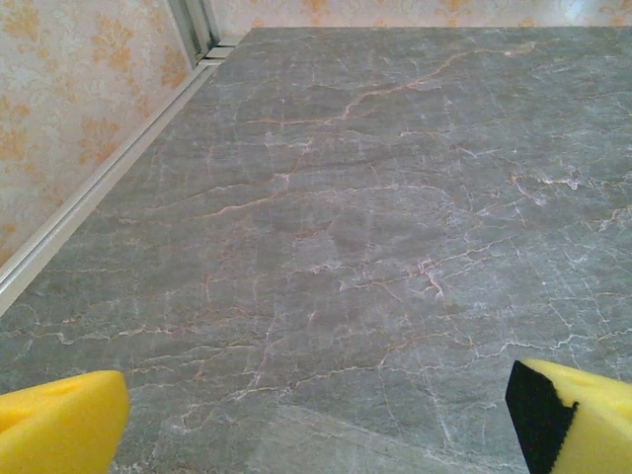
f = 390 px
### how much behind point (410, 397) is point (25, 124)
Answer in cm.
around 14.3cm

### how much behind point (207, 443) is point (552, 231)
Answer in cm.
around 4.7cm

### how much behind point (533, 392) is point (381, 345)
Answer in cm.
around 9.5cm

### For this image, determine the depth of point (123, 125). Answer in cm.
around 39.4cm

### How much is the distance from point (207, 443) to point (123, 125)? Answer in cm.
around 34.2cm

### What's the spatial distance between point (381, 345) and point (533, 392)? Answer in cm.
around 9.8cm

